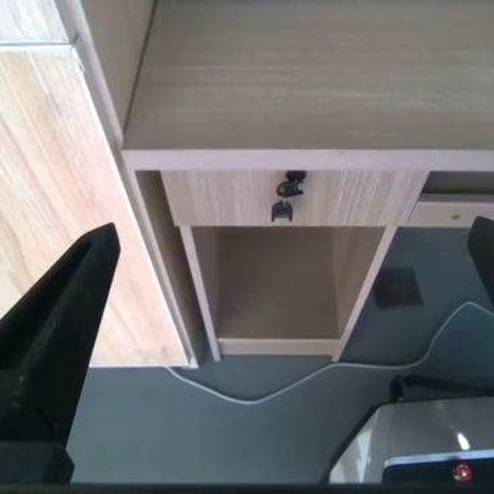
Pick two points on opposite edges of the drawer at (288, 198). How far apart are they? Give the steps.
True size ≈ 28.5 cm
Opposite edges: (168, 198), (416, 198)
Size in the image = 416 - 168 = 248 px
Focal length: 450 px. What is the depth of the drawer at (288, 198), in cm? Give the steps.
Depth = focal length * true size / size in the image = 450 * 28.5 / 248 = 51.7 cm
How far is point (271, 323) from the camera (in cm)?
96.5
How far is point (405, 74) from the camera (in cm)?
49.8
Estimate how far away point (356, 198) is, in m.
0.518
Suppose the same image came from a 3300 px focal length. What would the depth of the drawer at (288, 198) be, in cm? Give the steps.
Depth = focal length * true size / size in the image = 3300 * 28.5 / 248 = 379.2 cm
